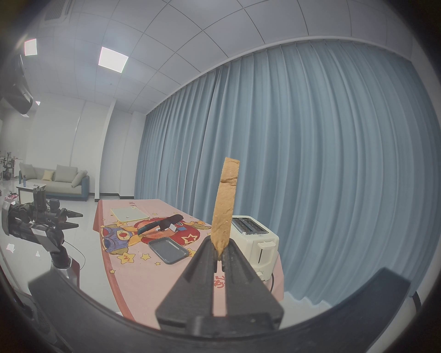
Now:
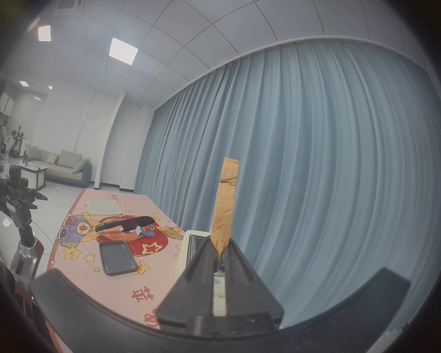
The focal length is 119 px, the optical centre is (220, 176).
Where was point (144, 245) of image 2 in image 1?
[183, 237]
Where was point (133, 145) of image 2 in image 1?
[128, 152]
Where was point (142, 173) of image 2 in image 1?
[142, 179]
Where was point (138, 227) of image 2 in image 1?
[171, 224]
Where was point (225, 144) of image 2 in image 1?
[225, 145]
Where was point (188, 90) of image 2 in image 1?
[180, 94]
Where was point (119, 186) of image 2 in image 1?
[119, 194]
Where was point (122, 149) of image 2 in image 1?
[118, 157]
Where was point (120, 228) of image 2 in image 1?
[157, 228]
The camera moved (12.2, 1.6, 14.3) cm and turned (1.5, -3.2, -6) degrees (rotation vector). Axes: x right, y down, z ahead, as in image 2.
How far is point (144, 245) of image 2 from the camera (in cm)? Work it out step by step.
In image 1: (183, 237)
Lens distortion: too large to triangulate
Estimated depth ≈ 38.3 cm
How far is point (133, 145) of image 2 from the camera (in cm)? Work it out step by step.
In image 1: (128, 152)
Lens distortion: too large to triangulate
Estimated depth ≈ 324.8 cm
